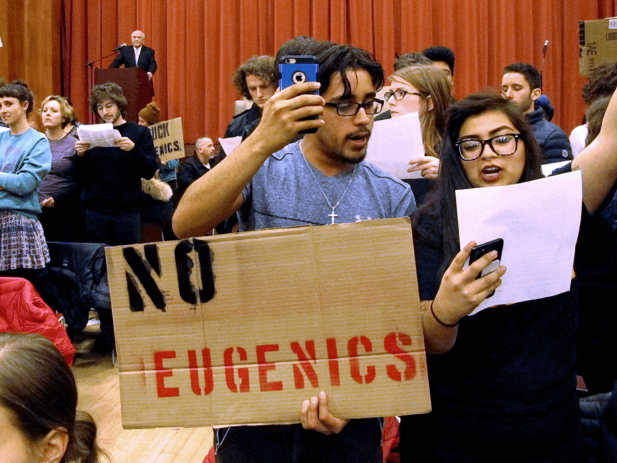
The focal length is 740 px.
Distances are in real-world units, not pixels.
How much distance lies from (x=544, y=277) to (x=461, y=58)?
735 centimetres

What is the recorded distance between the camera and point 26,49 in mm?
8550

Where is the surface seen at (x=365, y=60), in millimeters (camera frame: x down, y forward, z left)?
(-355, 1534, -119)

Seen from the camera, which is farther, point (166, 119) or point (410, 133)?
point (166, 119)

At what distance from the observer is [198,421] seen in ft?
4.16

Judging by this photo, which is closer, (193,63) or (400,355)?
(400,355)

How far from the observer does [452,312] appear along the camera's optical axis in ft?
4.20

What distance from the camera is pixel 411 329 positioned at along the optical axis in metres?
1.26

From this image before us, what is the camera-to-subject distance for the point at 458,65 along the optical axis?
27.3 ft

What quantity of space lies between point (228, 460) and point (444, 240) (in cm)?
61

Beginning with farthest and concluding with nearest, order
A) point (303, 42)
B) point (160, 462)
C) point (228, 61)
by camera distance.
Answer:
point (228, 61), point (160, 462), point (303, 42)

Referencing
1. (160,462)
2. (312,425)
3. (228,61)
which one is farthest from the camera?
(228,61)

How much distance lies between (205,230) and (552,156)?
182 centimetres

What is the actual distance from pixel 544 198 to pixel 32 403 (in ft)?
3.18

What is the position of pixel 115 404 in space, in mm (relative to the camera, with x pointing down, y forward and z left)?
(851, 3577, 948)

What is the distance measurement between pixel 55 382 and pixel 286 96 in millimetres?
666

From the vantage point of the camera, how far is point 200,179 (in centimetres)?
137

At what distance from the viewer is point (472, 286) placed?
1.26 metres

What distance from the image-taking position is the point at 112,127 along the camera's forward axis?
4.55m

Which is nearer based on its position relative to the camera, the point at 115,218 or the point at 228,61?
the point at 115,218

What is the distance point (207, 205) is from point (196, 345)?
0.26 meters

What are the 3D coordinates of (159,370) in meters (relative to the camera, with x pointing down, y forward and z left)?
(0.24, 1.27, 0.26)

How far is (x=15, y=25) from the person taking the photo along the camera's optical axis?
841 cm
